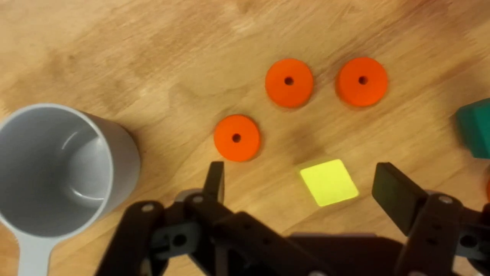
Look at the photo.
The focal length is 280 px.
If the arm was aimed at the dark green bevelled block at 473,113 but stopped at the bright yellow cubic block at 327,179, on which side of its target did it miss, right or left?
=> left
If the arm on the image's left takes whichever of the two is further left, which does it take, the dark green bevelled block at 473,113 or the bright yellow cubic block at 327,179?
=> the bright yellow cubic block
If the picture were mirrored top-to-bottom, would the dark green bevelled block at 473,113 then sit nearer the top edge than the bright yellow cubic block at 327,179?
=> no
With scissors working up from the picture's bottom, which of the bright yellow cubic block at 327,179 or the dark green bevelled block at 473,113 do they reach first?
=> the bright yellow cubic block
